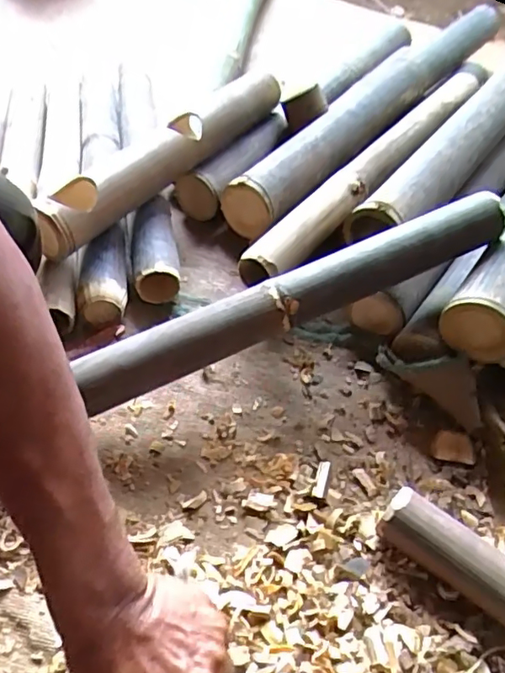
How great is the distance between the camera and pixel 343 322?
0.725m

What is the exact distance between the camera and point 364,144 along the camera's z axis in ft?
2.641

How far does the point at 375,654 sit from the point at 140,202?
1.890 ft

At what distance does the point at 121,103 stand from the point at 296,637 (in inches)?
35.22

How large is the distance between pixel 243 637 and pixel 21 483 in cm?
26.0

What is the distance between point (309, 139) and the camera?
2.537ft

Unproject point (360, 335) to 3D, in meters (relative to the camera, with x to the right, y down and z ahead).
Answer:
(0.134, -0.002, 0.691)

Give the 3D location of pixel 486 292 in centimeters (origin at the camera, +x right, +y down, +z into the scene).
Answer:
(23.8, -4.5, 57.0)

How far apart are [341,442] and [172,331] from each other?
220 mm

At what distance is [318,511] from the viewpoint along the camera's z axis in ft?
1.805

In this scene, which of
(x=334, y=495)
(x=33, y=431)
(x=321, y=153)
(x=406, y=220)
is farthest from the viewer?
(x=321, y=153)

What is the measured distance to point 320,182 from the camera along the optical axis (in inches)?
28.70

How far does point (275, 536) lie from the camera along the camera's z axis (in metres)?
0.533

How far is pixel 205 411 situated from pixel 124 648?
0.315m

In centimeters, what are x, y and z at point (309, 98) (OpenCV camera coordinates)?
(8.7, -36.5, 86.1)

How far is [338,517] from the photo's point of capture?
21.52 inches

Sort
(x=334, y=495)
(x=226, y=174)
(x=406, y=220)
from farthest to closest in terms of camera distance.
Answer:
(x=226, y=174) > (x=406, y=220) > (x=334, y=495)

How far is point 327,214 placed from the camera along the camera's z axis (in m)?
0.696

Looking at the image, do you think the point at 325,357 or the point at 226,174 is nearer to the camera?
the point at 325,357

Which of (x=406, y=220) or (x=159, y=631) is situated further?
(x=406, y=220)

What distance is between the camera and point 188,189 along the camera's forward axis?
0.818m

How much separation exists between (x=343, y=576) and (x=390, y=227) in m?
0.371

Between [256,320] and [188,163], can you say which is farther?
[188,163]
